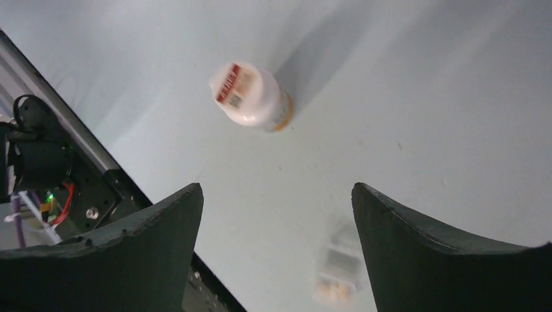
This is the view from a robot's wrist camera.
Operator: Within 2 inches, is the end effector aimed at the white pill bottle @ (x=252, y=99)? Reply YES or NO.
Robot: YES.
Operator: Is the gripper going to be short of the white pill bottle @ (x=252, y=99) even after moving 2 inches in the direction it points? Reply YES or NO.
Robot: YES.
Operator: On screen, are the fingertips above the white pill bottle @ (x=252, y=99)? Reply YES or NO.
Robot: NO.
